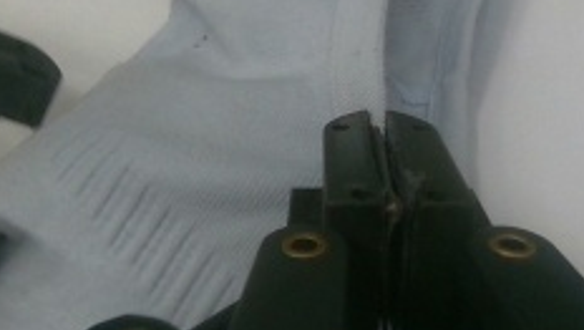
> camera to the spot at pixel (529, 273) distance pls
Give it in inches.
2.6
> What's the z-distance of the spot at pixel (39, 21) from the camera (inches)?
10.2
> Taking depth into account, what's the distance between the spot at pixel (459, 49) and the spot at pixel (507, 119) (inches)?
1.5
> How far does the camera sit from the spot at pixel (459, 49) (inches)?
7.3
> Estimate the camera's range to the spot at pixel (356, 197). Give it in inches.
3.1
> Can you tell how far the spot at pixel (449, 81) is from the camera (inches)?
7.2
> What's the range from the camera to the spot at pixel (507, 119) (inches)?
7.9
